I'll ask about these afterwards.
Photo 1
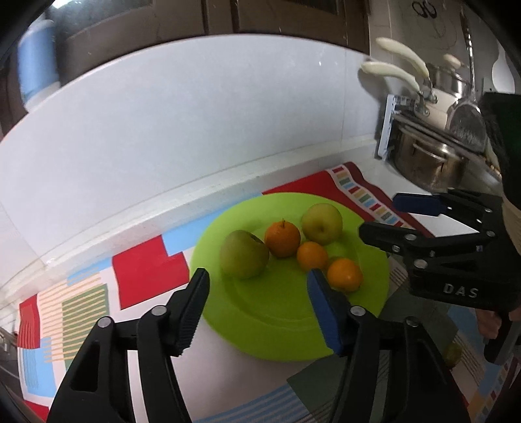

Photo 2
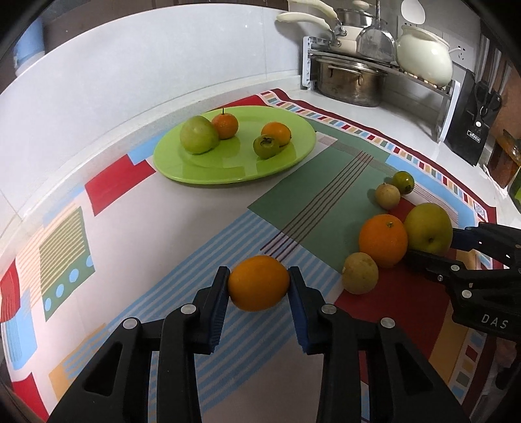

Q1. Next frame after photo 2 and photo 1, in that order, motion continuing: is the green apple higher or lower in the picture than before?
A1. Lower

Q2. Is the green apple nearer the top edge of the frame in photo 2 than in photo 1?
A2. Yes

